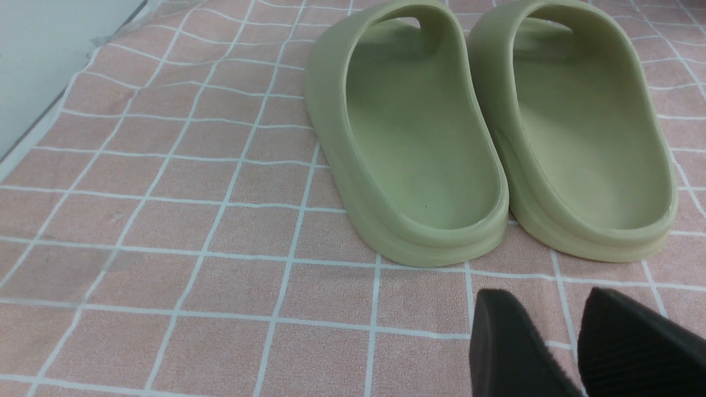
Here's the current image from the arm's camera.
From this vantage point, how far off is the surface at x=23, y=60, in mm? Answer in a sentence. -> Relative to the camera, the surface at x=23, y=60 sits at a depth of 411 millimetres.
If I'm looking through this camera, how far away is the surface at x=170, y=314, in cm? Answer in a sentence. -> The camera is separated from the surface at x=170, y=314 by 24.9 centimetres.
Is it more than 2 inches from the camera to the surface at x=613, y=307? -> Yes.
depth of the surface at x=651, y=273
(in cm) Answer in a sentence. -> In camera coordinates, the surface at x=651, y=273 has a depth of 26.9 centimetres.
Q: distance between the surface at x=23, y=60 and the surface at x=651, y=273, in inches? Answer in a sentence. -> The estimated distance from the surface at x=651, y=273 to the surface at x=23, y=60 is 18.9 inches.
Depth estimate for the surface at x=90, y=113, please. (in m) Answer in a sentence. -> The depth of the surface at x=90, y=113 is 0.375 metres.
